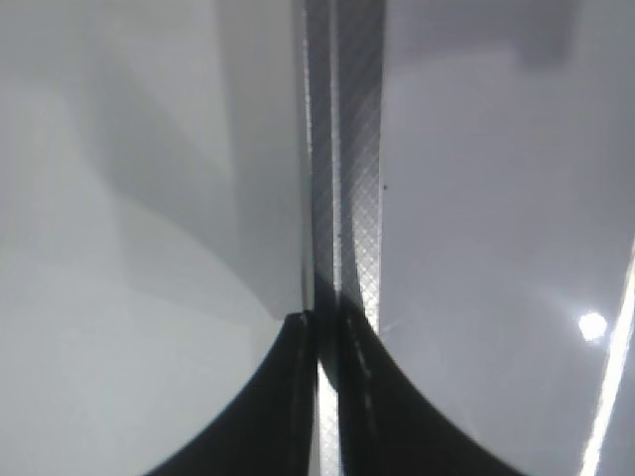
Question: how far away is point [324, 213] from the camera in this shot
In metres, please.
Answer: Its depth is about 0.126 metres.

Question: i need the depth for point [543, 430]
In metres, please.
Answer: It's roughly 0.167 metres from the lens.

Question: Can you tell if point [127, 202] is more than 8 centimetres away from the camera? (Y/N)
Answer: Y.

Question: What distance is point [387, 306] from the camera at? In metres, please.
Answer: It's 0.141 metres away.

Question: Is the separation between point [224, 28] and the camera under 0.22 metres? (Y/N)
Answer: Y.

